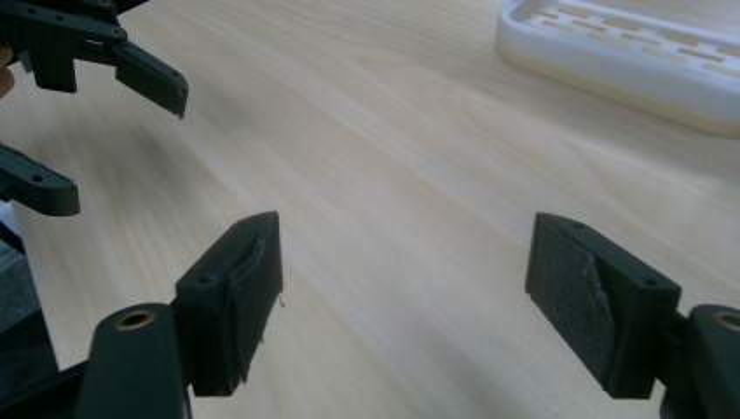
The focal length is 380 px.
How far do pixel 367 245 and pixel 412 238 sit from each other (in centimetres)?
2.2

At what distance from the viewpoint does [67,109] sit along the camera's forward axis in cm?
30.1

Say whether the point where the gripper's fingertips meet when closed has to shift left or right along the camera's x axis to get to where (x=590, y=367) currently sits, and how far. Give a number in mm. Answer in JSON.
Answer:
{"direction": "right", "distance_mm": 37}

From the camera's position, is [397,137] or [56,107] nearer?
[397,137]

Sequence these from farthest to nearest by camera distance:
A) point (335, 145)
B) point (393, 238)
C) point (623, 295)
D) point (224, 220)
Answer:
point (335, 145) → point (224, 220) → point (393, 238) → point (623, 295)

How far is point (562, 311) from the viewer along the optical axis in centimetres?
8.7

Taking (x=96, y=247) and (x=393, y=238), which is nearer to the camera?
(x=393, y=238)

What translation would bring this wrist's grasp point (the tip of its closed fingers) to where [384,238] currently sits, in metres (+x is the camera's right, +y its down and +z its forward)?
(-0.001, 0.005, 0.075)

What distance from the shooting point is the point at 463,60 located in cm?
26.0

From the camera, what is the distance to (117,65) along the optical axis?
0.667ft

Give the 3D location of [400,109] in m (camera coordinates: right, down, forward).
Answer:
(0.021, -0.065, 0.242)

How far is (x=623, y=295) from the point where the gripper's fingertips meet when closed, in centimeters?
5.8

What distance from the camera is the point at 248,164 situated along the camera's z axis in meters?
0.234

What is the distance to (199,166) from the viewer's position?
240mm

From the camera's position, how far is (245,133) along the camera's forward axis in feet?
0.828

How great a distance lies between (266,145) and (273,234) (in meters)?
0.163

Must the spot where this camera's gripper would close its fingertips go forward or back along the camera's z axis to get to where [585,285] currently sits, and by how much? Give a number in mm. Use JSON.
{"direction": "back", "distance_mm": 34}

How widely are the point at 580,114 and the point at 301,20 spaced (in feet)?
0.771

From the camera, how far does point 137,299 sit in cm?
19.0

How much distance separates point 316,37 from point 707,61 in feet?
0.834

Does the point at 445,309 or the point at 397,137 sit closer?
the point at 445,309

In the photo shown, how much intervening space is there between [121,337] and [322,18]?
319 mm

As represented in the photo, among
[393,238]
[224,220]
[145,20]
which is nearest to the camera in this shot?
[393,238]

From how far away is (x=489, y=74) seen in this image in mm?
248

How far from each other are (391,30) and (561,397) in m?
0.268

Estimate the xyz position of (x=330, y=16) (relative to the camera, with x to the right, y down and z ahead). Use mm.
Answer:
(-32, -165, 320)

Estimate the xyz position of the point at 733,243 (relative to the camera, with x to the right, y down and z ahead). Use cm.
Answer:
(15.4, 1.4, 15.8)
